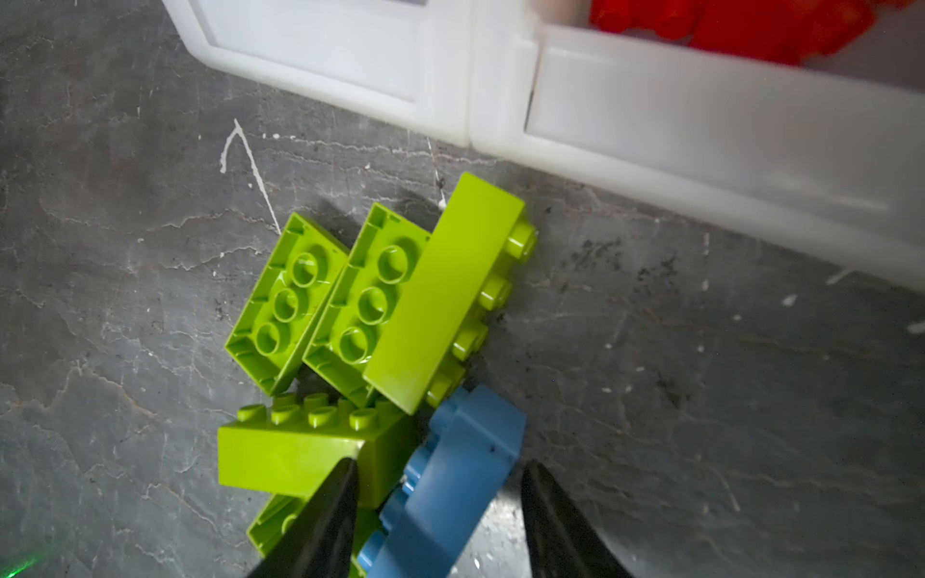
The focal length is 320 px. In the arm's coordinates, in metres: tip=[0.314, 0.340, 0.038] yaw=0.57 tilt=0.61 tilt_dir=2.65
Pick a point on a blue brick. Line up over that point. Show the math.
Blue brick: at (470, 435)
Spot straight below the gripper: (440, 473)
Error right in the picture: about 0.011 m
Error up in the picture: about 0.013 m
Picture right, in the arm's axes = (cos(yaw), sin(yaw)) = (cos(0.57), sin(0.57)) = (0.842, 0.540)
Picture up, in the arm's axes = (-sin(yaw), cos(yaw)) = (-0.540, 0.842)
Move = error right * picture right + error up * picture up = 0.011 * (0.842, 0.540) + 0.013 * (-0.540, 0.842) = (0.002, 0.017) m
Target = tip + move = (0.314, 0.340) + (0.002, 0.017) = (0.316, 0.357) m
Length of the move = sqrt(0.002^2 + 0.017^2) = 0.017 m
Lined up to begin with (within 0.02 m)? 0.017 < 0.02, so yes
